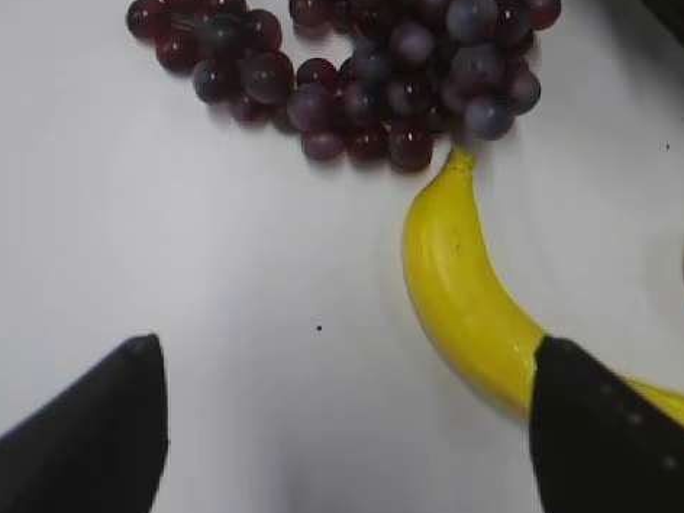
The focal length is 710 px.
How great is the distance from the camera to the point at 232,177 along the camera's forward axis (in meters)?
0.315

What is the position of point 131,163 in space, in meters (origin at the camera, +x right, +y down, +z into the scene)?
(-0.093, -0.041, 0.313)

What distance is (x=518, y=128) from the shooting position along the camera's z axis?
0.326m

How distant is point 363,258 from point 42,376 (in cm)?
14.3

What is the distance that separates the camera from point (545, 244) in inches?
12.69

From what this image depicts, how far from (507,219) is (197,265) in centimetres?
14.0

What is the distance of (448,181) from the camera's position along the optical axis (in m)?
0.296

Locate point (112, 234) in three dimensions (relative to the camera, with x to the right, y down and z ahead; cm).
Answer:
(-10.0, -1.0, 30.9)

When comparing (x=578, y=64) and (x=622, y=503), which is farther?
(x=578, y=64)

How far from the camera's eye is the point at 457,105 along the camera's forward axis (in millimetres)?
277

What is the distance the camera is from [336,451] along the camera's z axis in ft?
1.013

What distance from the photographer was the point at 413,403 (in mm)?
313

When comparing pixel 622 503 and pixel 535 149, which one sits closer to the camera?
pixel 622 503

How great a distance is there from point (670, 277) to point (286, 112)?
188mm

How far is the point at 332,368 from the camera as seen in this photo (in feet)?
1.021

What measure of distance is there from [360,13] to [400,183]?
0.253 ft

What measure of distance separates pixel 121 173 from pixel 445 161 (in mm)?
144

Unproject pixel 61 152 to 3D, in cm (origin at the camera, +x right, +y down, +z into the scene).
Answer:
(-12.3, -4.6, 31.1)

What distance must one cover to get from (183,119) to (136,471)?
9.13 inches

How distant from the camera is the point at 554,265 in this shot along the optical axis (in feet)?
1.056

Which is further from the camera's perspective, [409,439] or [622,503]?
[409,439]
